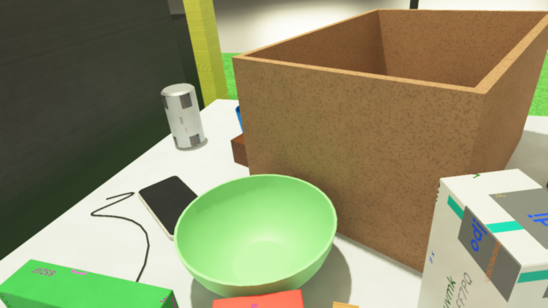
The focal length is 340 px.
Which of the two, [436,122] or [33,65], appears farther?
[33,65]

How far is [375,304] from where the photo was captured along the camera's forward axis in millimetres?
362

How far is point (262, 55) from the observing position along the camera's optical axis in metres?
0.478

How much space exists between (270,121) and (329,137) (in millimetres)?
94

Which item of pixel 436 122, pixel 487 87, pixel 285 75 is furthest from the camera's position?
pixel 285 75

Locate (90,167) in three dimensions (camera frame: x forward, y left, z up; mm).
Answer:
(712, 384, -27)

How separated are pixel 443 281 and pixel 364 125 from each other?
16.2 centimetres

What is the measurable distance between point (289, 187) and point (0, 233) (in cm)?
49.2

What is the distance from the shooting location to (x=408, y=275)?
389 millimetres

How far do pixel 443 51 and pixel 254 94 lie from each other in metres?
0.406

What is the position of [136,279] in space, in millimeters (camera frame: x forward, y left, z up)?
(418, 168, -154)

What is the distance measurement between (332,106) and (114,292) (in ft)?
1.004

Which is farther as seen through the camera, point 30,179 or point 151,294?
point 30,179

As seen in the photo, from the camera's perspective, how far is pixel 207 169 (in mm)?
634

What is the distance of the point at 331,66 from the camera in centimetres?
61.7

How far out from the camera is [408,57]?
685mm

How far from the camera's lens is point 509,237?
211 millimetres

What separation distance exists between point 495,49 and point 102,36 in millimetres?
747

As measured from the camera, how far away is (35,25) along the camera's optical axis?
1.903ft

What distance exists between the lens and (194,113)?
27.14 inches

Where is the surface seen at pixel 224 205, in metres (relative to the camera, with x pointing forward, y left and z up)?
(0.460, 0.066, -0.070)

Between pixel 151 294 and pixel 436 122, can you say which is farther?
pixel 151 294

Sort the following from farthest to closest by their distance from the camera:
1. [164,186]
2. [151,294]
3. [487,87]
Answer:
1. [164,186]
2. [151,294]
3. [487,87]
